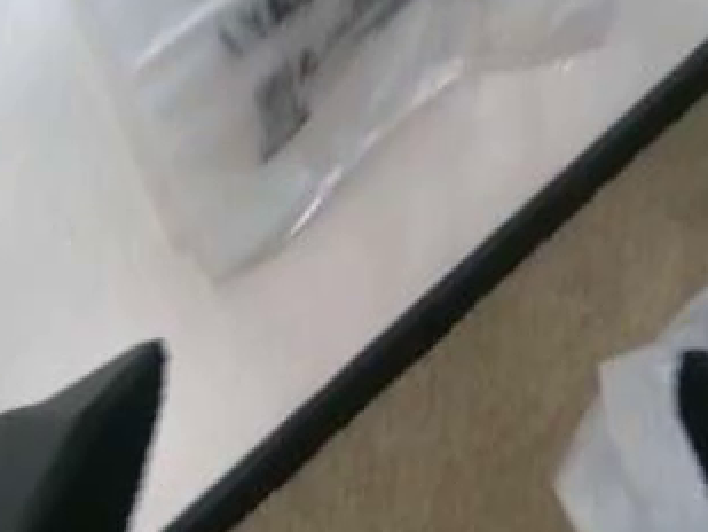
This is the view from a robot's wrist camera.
In this image, is the surface at [232, 60] over 20 cm away from the camera?
(a) Yes (b) No
a
Depth to the surface at [443, 388], please.
(a) 68 cm (b) 117 cm (c) 39 cm (d) 23 cm
a
How far is the surface at [644, 170] from where the picture was taken?
(a) 119 cm (b) 77 cm (c) 186 cm
b
Give me the direct distance from the surface at [573, 235] to the surface at [644, 170].
(a) 22 cm (b) 10 cm
b
Of the surface at [573, 235] and the surface at [5, 303], which one is farther from the camera?
(a) the surface at [573, 235] (b) the surface at [5, 303]
a
Say the depth of the surface at [337, 386].
(a) 65 cm (b) 41 cm
a
Tell me the distance between the camera and the surface at [383, 296].
(a) 40 cm (b) 66 cm
b
